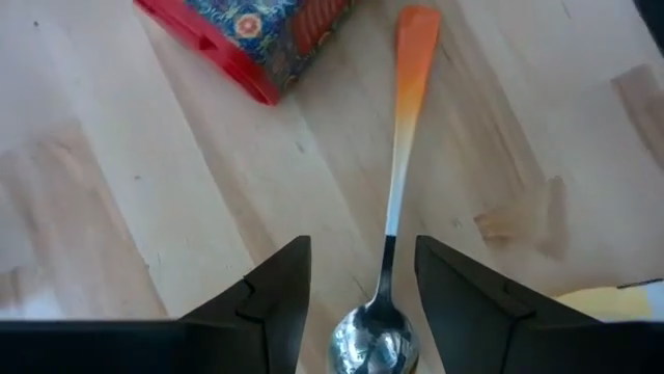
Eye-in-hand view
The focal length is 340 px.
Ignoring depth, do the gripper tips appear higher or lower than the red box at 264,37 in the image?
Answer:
lower
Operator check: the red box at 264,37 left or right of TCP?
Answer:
left
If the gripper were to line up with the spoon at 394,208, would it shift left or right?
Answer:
right
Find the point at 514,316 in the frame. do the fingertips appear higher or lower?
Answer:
higher
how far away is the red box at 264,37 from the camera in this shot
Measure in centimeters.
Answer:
9.8 cm
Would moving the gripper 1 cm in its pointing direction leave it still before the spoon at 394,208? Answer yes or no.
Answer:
yes
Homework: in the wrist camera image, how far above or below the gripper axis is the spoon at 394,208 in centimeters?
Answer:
0.3 cm up
